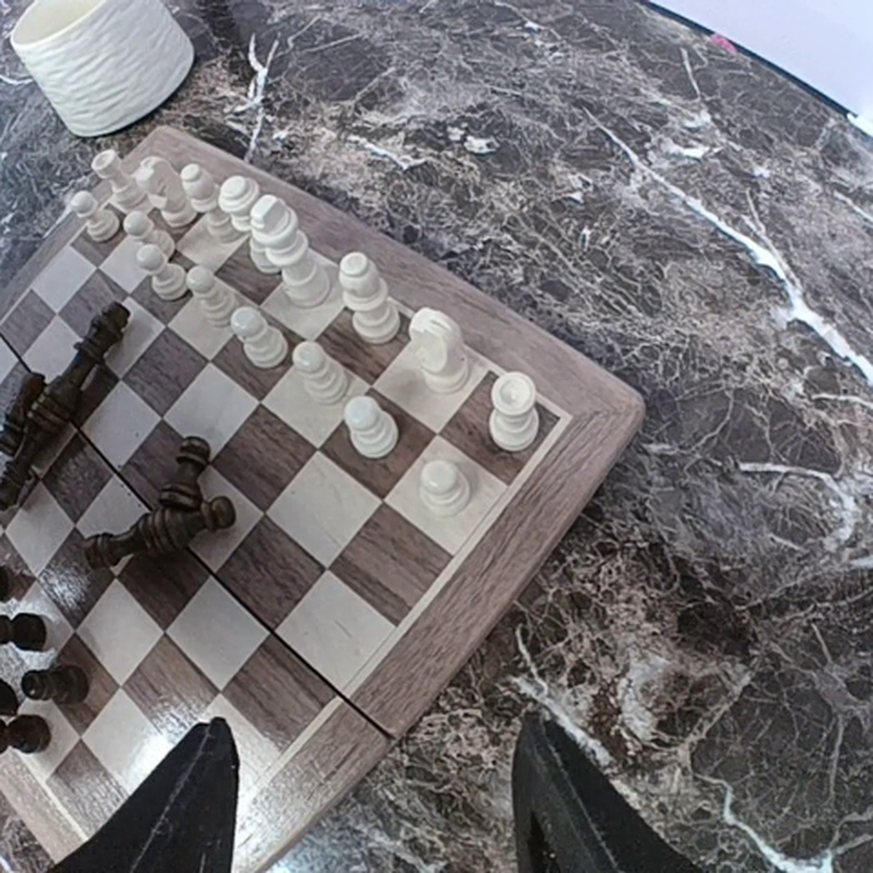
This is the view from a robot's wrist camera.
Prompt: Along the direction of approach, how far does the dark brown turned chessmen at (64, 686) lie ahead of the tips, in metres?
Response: approximately 0.079 metres

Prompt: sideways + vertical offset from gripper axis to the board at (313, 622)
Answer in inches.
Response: left 0.8 inches; down 2.2 inches

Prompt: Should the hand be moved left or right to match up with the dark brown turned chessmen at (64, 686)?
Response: left

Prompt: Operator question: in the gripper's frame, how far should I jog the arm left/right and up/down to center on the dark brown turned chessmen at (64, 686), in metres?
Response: left 0.116 metres; down 0.083 metres

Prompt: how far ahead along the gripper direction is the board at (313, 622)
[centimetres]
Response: approximately 9.4 centimetres

